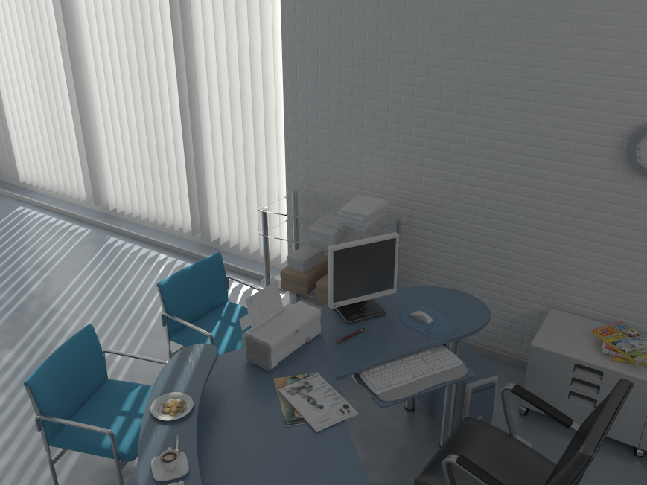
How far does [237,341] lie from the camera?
3.72 metres

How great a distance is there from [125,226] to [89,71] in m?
1.41

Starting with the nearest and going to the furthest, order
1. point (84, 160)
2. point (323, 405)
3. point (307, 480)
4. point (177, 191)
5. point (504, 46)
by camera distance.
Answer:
point (307, 480) → point (323, 405) → point (504, 46) → point (177, 191) → point (84, 160)

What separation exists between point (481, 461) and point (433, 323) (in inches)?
26.6

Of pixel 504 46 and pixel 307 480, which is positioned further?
pixel 504 46

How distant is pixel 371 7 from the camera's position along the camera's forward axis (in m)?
3.80

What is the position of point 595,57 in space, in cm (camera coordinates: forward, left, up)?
(328, -135, 92)

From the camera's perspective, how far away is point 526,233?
12.6 ft

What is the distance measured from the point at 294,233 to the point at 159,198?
1.77 meters

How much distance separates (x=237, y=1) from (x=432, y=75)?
58.1 inches

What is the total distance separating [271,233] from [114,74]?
2.06 meters

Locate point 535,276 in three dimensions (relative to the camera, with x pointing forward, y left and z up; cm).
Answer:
(391, -125, -20)

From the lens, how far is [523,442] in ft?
9.84

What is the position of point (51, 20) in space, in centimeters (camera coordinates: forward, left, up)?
(543, 226, 184)

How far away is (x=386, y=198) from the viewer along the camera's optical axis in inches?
168

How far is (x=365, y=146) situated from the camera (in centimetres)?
419

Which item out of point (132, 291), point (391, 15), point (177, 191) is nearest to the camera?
point (391, 15)

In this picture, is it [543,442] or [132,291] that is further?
[132,291]

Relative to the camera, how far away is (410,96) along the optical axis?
3.89 meters

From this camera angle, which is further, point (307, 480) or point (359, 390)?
point (359, 390)

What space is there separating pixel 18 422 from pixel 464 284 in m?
2.76

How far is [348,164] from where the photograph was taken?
4.32 meters

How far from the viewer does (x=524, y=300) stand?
13.2 ft
